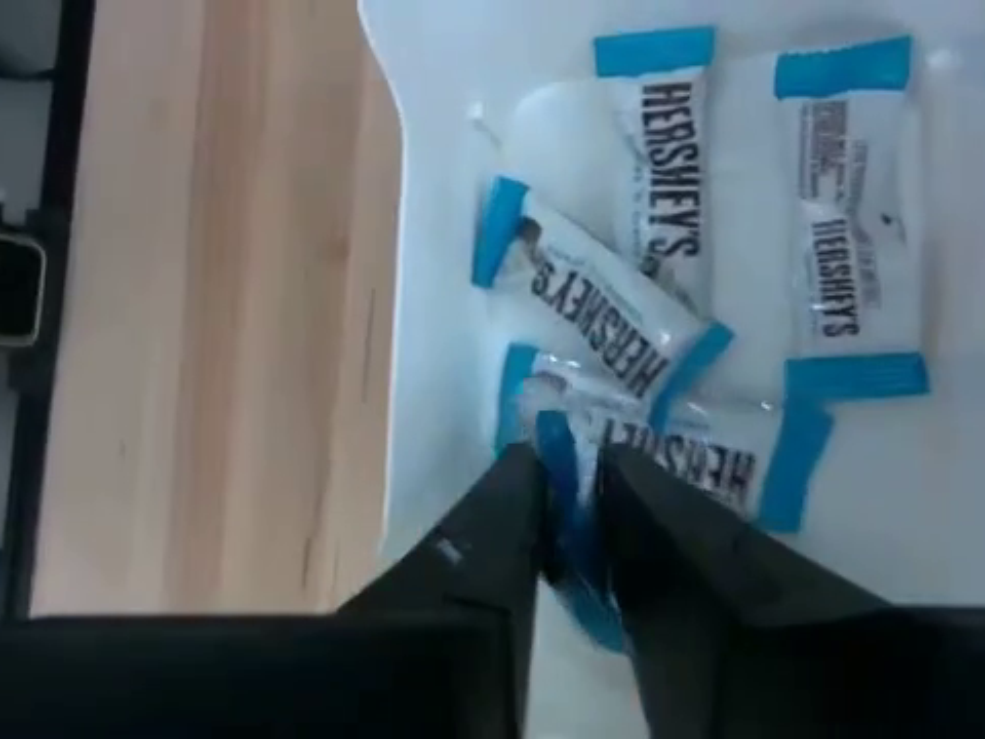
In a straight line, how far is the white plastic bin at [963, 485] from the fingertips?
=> About 12.3 cm.
